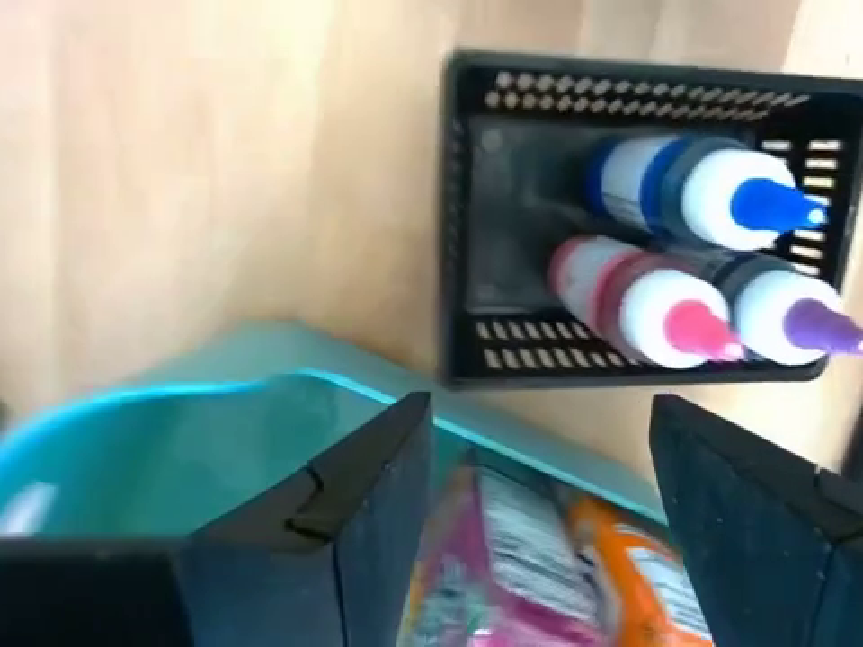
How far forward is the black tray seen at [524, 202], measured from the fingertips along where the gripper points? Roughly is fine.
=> 15 centimetres
